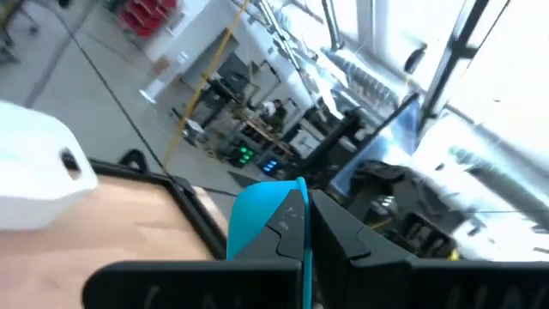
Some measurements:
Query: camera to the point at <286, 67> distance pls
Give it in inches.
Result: 199.6 in.
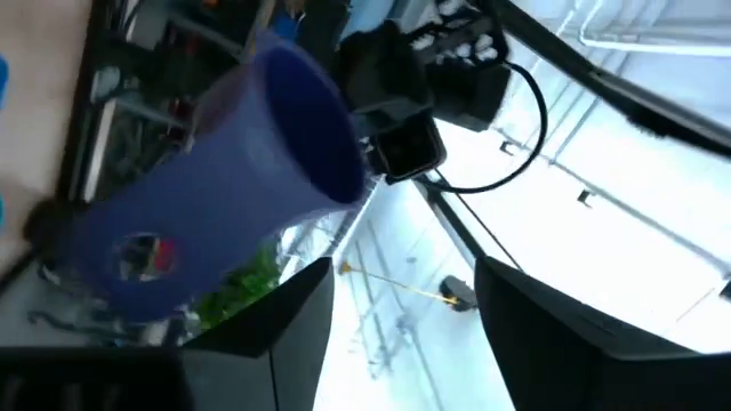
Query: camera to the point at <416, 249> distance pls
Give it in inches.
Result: 153.9 in.
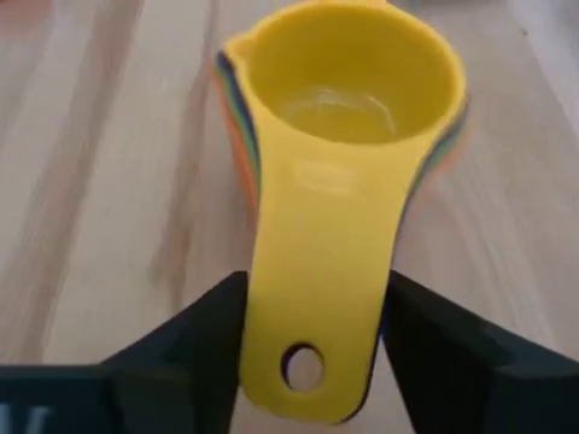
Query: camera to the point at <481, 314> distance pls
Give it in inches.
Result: 5.8 in.
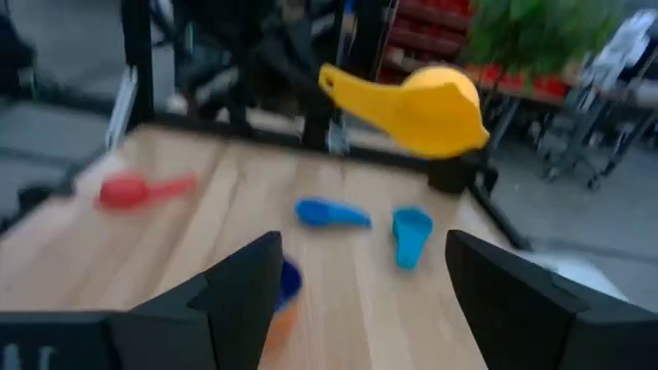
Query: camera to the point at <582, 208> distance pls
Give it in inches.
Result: 120.8 in.
